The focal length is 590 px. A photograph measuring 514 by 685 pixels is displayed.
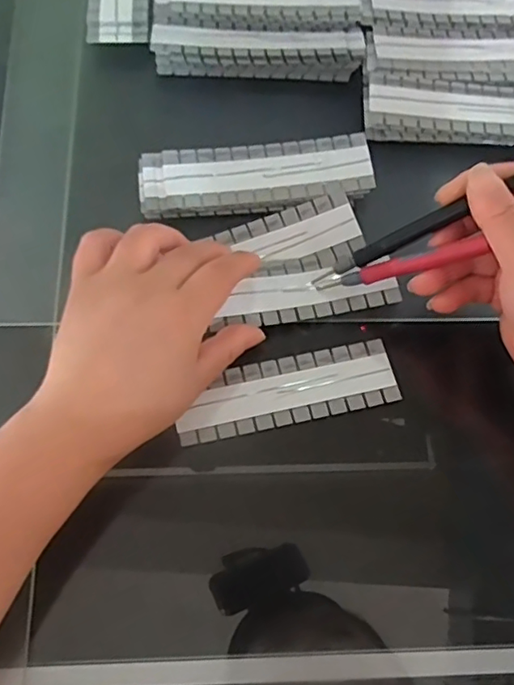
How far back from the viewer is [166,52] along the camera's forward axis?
1.307 ft

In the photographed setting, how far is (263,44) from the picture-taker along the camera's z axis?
40.8cm

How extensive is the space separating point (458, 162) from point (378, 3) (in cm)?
12.5

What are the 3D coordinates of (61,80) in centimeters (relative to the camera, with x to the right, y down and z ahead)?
(-12.6, -16.9, 40.1)

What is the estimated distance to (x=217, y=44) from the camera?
40.2 cm

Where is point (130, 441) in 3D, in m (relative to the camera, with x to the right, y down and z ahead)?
(-0.058, 0.046, 0.273)

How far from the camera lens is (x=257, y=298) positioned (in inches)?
13.58

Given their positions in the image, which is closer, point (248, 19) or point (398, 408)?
point (248, 19)

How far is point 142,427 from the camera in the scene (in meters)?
0.275

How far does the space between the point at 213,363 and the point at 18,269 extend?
0.135 metres

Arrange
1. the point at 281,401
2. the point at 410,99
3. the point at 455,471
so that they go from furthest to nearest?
1. the point at 455,471
2. the point at 410,99
3. the point at 281,401

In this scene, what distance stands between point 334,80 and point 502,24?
0.405ft

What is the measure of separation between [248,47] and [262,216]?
4.72 inches

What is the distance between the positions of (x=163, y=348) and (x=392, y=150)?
0.727 ft

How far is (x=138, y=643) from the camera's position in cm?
95.2

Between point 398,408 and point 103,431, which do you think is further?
point 398,408

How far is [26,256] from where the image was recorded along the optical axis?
357 millimetres

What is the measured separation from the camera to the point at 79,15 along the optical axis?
0.413m

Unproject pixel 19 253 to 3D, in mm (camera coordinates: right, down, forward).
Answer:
(-140, -52, 358)

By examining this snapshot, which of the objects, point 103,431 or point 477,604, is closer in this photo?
point 103,431

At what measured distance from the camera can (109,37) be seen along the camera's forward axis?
405mm

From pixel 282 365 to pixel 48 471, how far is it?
0.141m

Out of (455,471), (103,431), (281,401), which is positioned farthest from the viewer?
(455,471)
